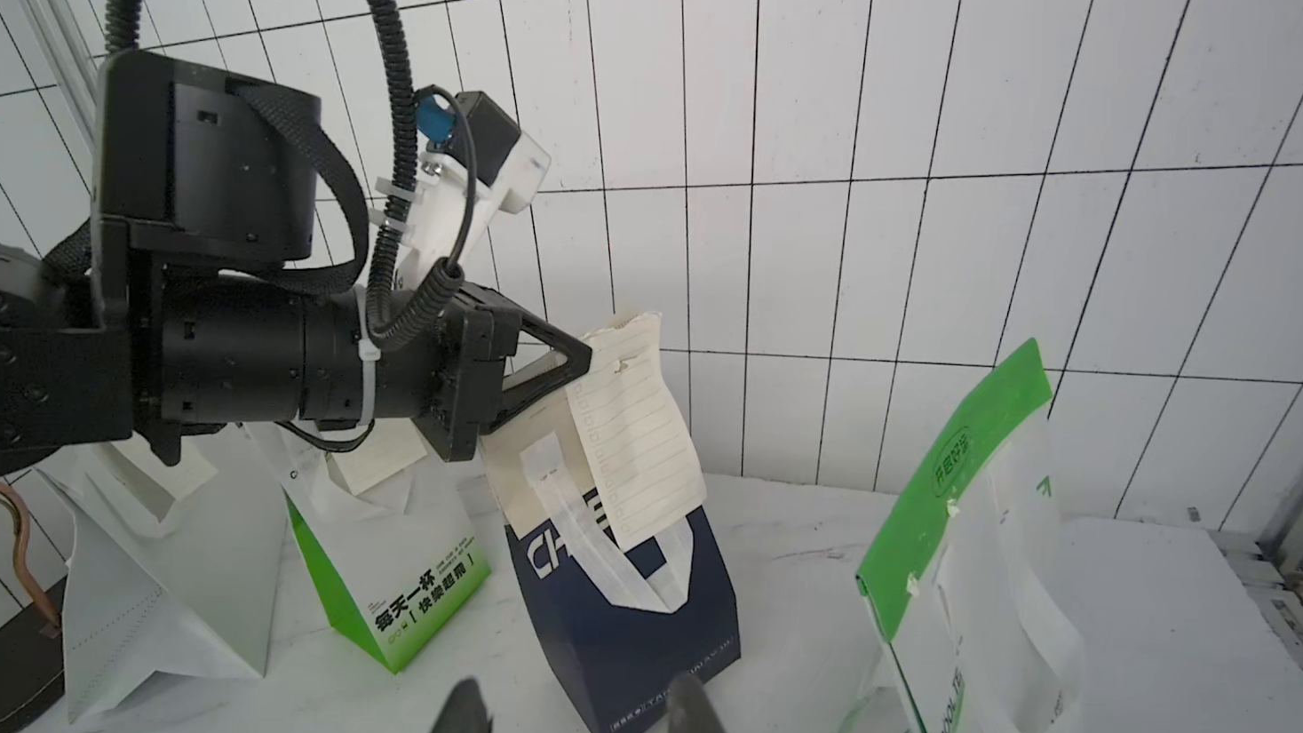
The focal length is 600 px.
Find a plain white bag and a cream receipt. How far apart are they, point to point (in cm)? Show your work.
Plain white bag: pixel (164, 580), depth ≈ 45.1 cm
Cream receipt: pixel (635, 433), depth ≈ 37.1 cm
Offset in the image plane ≈ 36.6 cm
Depth offset = 45.1 − 37.1 = 8.0 cm
Distance = √(offset in the image plane² + depth offset²) = √(36.6² + 8.0²) = 37.5 cm
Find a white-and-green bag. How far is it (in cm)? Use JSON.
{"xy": [395, 571], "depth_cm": 49.1}
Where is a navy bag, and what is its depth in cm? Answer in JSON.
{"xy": [626, 628], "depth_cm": 39.2}
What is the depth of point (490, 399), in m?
0.27
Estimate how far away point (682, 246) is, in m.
0.56
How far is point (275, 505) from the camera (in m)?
0.65
